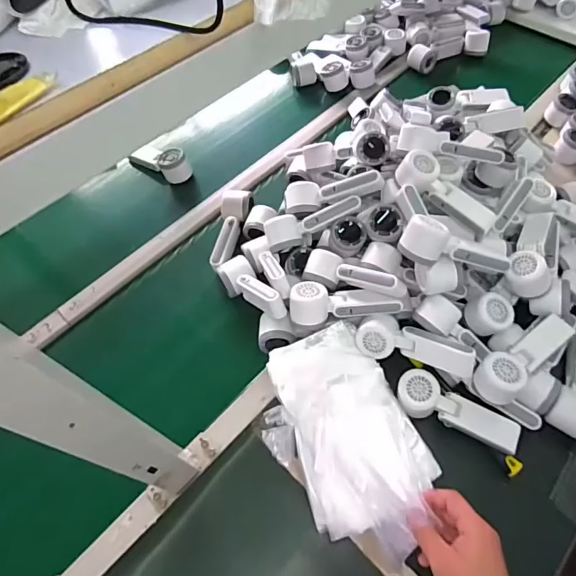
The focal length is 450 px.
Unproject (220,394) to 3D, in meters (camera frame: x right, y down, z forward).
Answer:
(-0.102, 0.160, 0.731)

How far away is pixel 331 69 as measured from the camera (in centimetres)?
101.9

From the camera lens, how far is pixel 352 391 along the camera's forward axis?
2.073 feet

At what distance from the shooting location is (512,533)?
60.3 centimetres

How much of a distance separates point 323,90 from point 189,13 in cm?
85.3

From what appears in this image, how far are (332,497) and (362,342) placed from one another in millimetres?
202

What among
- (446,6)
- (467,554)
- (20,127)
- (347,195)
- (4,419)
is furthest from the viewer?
(446,6)

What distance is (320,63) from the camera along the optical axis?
1.04m

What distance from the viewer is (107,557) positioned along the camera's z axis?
2.090 ft

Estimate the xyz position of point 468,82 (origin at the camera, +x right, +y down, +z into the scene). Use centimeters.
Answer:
(49.1, -55.6, 111.9)

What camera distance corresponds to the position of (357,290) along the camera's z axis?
2.289ft

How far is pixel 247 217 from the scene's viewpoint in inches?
32.65

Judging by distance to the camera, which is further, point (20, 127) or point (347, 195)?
point (347, 195)

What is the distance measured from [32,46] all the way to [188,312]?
20.78 inches

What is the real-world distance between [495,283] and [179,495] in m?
0.55

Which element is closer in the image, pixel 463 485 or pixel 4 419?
pixel 4 419

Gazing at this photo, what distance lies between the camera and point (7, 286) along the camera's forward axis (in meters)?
0.94

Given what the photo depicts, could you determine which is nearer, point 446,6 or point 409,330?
point 409,330

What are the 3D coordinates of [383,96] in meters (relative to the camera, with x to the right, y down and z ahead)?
(0.211, -0.423, 0.925)

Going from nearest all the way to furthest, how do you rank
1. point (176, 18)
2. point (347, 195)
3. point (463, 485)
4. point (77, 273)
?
point (176, 18) < point (463, 485) < point (347, 195) < point (77, 273)

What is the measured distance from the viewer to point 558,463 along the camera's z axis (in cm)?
63.0

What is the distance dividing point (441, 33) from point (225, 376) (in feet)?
3.27

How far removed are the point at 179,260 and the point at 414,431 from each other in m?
0.49
